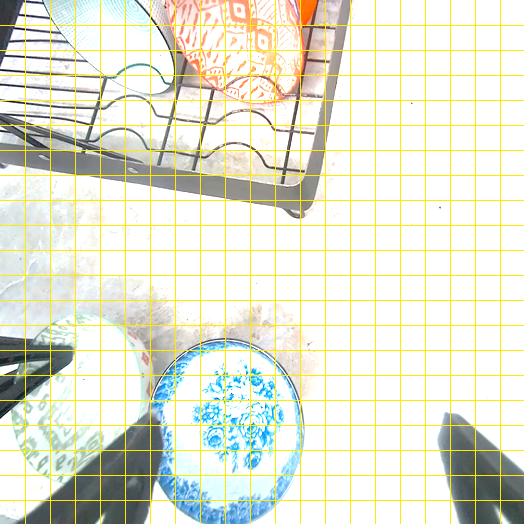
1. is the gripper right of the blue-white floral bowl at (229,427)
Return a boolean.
true
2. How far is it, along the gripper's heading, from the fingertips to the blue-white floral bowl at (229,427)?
approx. 10.5 centimetres
